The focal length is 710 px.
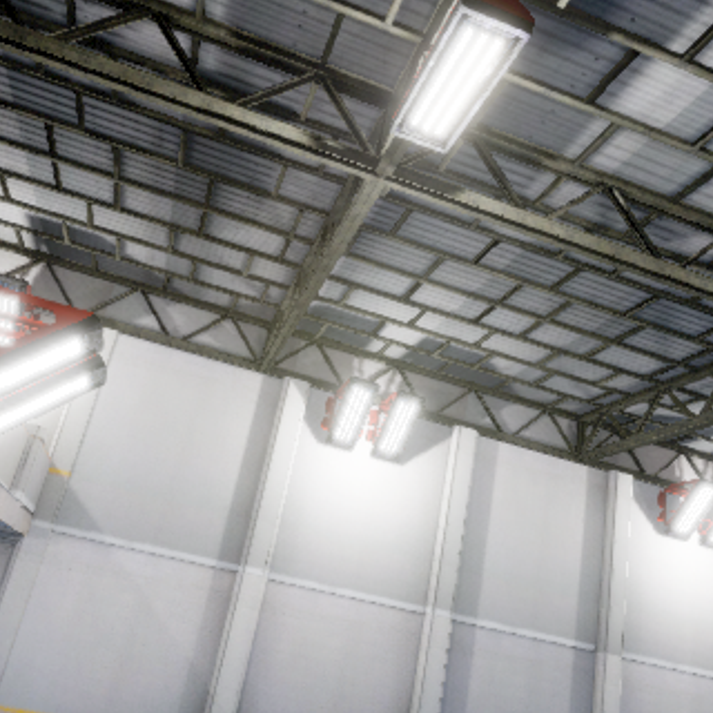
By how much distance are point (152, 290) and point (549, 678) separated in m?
11.5

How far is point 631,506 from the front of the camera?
16.5 meters

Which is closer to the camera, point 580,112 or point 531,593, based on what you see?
point 580,112

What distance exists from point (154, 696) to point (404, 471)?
641 centimetres

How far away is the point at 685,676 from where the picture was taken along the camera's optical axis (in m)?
15.6

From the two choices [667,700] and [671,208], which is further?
[667,700]

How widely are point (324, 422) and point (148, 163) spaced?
6.47m

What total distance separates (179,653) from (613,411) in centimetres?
1032

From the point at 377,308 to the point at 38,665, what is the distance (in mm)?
8712

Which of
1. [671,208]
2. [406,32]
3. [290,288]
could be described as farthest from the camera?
[290,288]

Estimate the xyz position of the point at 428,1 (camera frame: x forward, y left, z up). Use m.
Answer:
(7.24, -0.72, 3.54)

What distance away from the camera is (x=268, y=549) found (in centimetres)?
1357

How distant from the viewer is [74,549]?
12783mm

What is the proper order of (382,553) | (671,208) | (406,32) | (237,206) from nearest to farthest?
(406,32) → (671,208) → (237,206) → (382,553)

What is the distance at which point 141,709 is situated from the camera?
12.3m

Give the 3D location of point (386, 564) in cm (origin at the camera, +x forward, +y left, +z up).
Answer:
(1439, -61, -426)

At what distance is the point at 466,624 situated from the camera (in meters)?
14.5

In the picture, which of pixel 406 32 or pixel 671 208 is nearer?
pixel 406 32

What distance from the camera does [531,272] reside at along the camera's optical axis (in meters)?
11.5

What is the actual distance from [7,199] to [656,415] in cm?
1391

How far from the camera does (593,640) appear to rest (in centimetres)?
1522

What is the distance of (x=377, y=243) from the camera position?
11616mm

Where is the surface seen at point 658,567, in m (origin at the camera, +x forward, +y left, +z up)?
(16.25, -6.92, -4.85)
